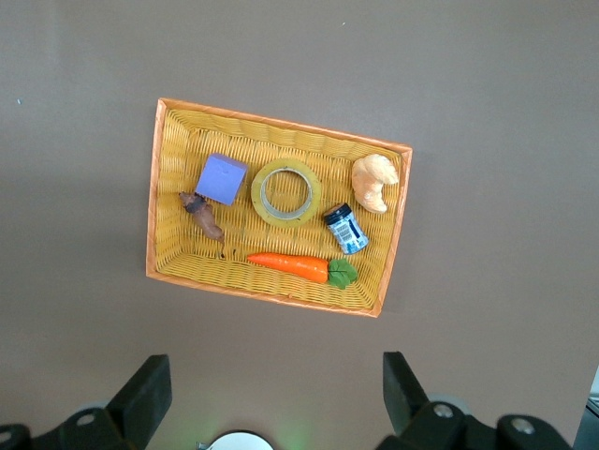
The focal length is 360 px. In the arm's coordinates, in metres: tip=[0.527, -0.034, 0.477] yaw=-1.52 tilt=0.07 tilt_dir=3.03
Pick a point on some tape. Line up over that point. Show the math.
Tape: pixel (282, 219)
Spot straight below the gripper: (295, 211)
Error right in the image ~ -0.021 m
Error up in the image ~ -0.011 m
Image right, in the arm's axes = (cos(yaw), sin(yaw)) = (cos(-1.52), sin(-1.52)) = (0.051, -0.999)
Image up, in the arm's axes = (-sin(yaw), cos(yaw)) = (0.999, 0.051)
Move = error right * image right + error up * image up = -0.021 * (0.051, -0.999) + (-0.011) * (0.999, 0.051) = (-0.012, 0.020) m
Goal = tip + move = (0.527, -0.034) + (-0.012, 0.020) = (0.515, -0.014) m
Distance to move = sqrt((-0.012)**2 + 0.020**2) = 0.023 m
Lined up to begin with (within 0.02 m)? 0.023 >= 0.02, so no
